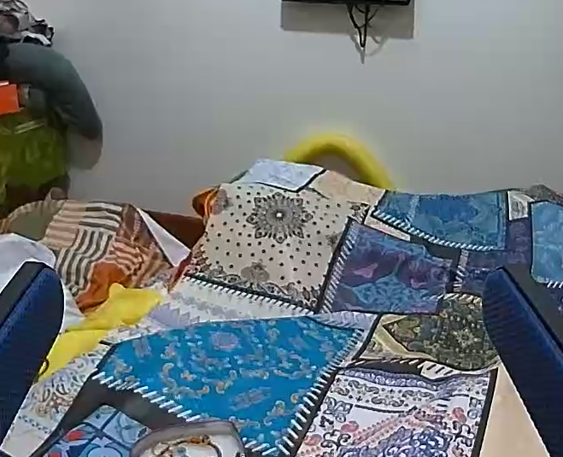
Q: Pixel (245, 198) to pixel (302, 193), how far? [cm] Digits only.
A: 9.9
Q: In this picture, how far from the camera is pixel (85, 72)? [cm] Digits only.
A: 183.7
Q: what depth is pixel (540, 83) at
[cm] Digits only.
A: 146.3
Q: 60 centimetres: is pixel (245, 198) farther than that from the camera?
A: Yes
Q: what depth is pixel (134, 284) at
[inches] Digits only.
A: 45.7
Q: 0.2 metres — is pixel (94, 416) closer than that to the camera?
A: No
